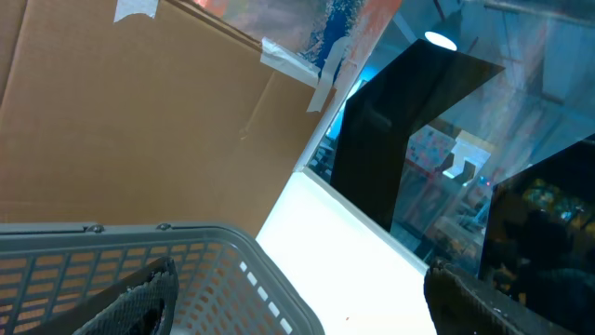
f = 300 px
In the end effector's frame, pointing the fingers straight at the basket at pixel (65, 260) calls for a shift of 0.310 metres left and 0.211 metres down.
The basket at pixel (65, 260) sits 0.440 metres from the gripper's fingertips.
